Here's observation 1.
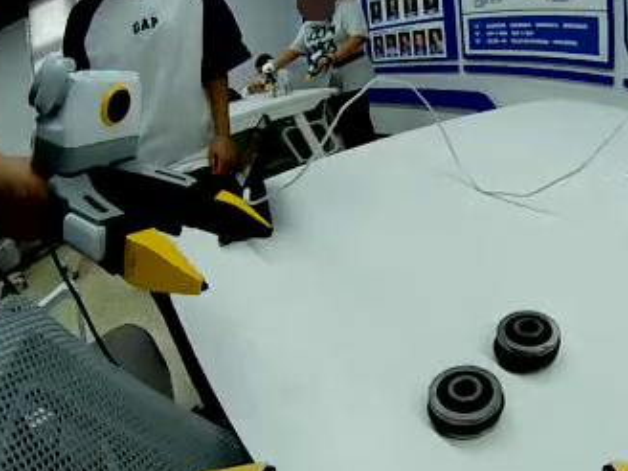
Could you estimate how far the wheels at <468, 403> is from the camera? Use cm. 18.5 centimeters
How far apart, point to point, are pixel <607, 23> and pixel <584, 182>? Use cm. 195.1 centimeters
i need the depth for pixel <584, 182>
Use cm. 44.5 centimeters
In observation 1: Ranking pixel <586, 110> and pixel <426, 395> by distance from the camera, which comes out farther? pixel <586, 110>
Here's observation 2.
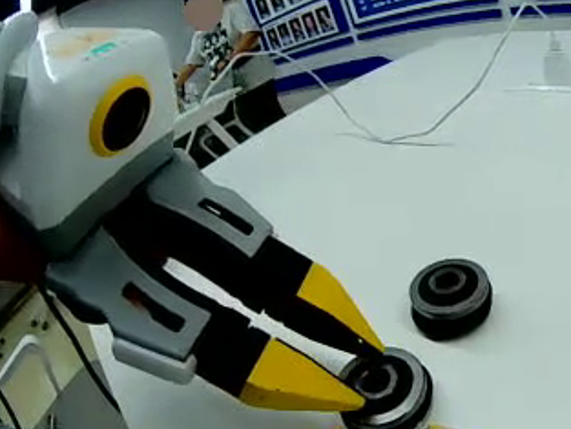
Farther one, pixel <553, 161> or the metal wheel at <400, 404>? pixel <553, 161>
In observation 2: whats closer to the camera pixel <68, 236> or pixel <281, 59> pixel <68, 236>
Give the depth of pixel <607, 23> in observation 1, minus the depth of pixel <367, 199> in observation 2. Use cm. 122.8 centimeters
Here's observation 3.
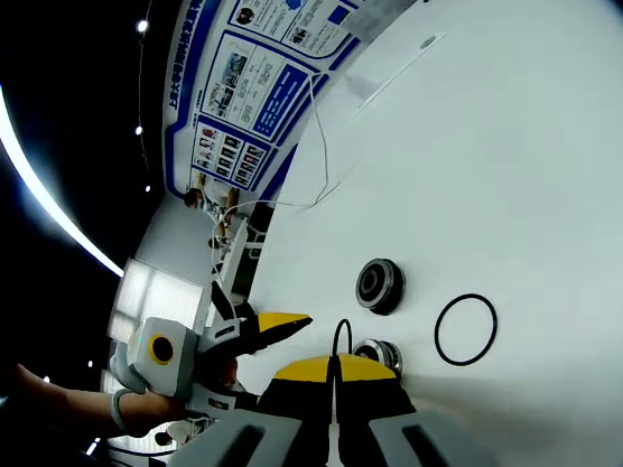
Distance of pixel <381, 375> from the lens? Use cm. 7.5 centimeters
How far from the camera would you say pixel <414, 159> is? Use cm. 22.0 centimeters
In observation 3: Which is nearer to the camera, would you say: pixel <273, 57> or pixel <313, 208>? pixel <313, 208>
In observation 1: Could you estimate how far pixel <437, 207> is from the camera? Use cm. 45.8 centimeters
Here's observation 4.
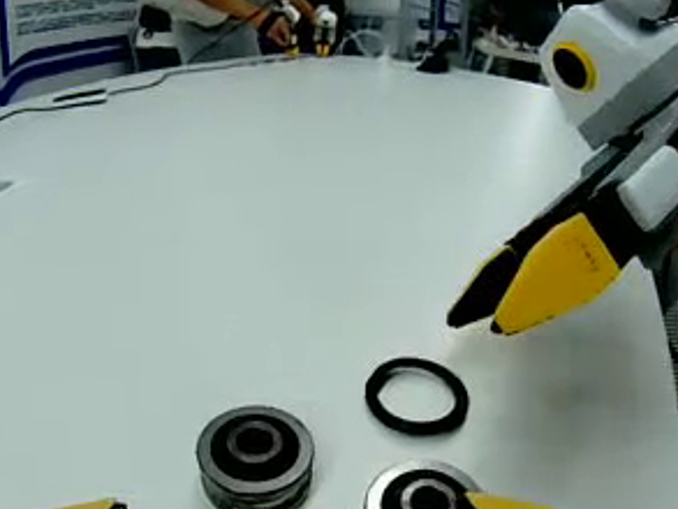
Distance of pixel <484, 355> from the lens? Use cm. 24.2 centimeters
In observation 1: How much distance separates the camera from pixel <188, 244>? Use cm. 53.3 centimeters
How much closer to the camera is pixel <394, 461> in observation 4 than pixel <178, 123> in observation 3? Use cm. 242.9 centimeters
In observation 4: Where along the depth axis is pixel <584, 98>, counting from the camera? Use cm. 21.4 centimeters
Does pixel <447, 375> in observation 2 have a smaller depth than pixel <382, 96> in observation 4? yes
